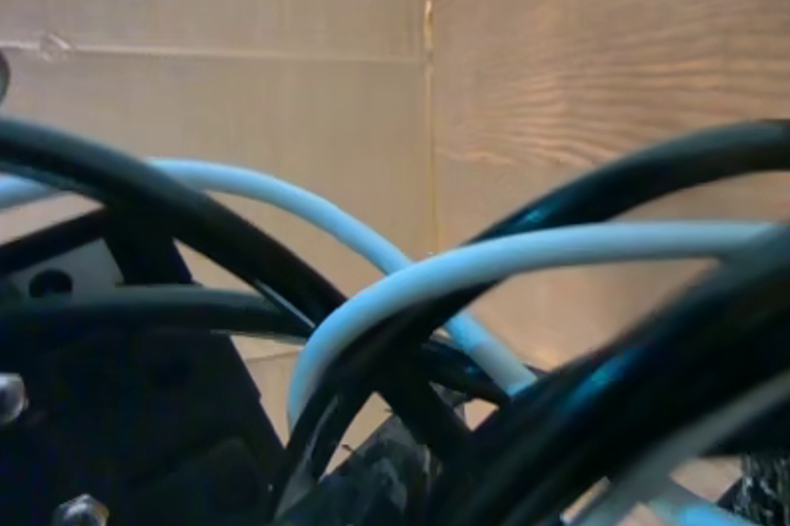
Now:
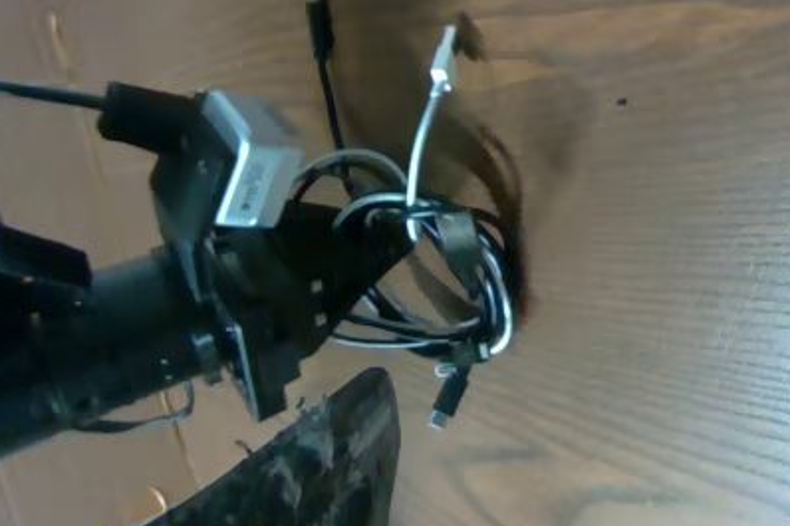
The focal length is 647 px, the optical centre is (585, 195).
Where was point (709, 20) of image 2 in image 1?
out of view
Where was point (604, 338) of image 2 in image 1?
out of view
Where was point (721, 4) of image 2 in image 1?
out of view
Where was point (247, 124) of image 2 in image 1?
moved
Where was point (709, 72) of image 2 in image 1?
out of view
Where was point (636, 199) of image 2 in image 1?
out of view
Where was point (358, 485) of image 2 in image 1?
on the gripper
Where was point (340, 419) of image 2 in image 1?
on the gripper
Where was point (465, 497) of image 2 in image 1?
out of view
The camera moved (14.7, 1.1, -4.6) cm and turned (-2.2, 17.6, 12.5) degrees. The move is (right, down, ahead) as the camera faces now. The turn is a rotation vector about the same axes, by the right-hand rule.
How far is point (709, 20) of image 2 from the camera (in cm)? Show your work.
In image 1: out of view, so can't triangulate
Estimated depth ≈ 20.7 cm
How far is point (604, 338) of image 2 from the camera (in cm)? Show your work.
In image 1: out of view, so can't triangulate
Estimated depth ≈ 27.4 cm
